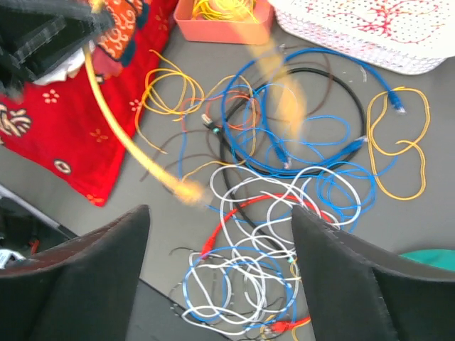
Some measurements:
The forward offset of the red cloth at [57, 129] from the gripper's fingertips along the tool axis is 285 mm.
The horizontal offset in the image from the tool tip to the red cloth at [57, 129] is 289 mm to the left.
